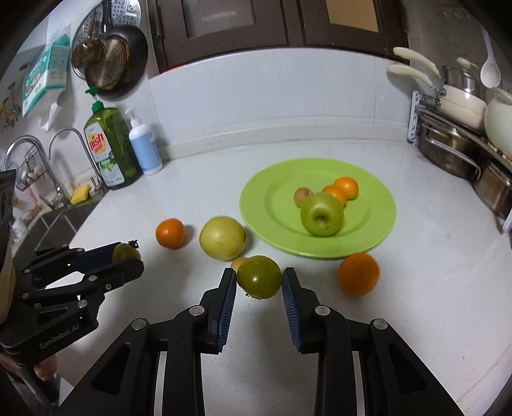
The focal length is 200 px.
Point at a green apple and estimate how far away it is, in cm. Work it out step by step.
Pixel: (320, 211)
Edges: (321, 192), (321, 236)
Apparent span = 236 − 192 = 44 px
Physical span ≈ 4.7 cm
Depth = focal length × physical span ÷ apparent span = 200 × 4.7 ÷ 44 = 21.4 cm
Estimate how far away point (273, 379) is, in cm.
12.1
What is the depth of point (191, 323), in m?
0.069
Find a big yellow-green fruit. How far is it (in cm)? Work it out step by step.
Pixel: (223, 237)
Edges: (204, 225), (241, 251)
Apparent span = √((241 − 204)² + (251 − 225)²) = 45 px
Physical span ≈ 4.8 cm
Depth = focal length × physical span ÷ apparent span = 200 × 4.8 ÷ 45 = 21.3 cm
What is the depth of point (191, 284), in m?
0.203
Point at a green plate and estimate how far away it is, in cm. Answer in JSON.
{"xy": [269, 211], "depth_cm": 26.3}
